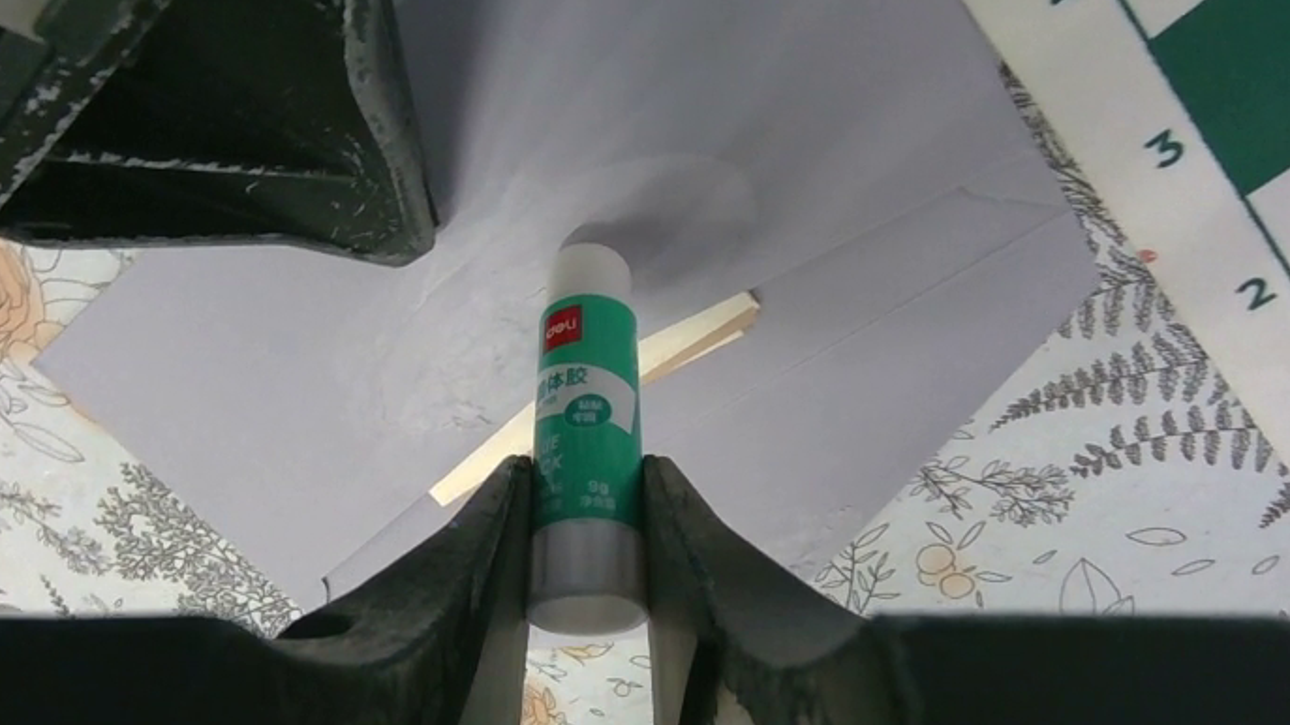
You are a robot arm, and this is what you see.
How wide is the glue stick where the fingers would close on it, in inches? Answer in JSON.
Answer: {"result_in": 0.7}
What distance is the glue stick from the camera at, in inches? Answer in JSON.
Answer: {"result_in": 4.9}
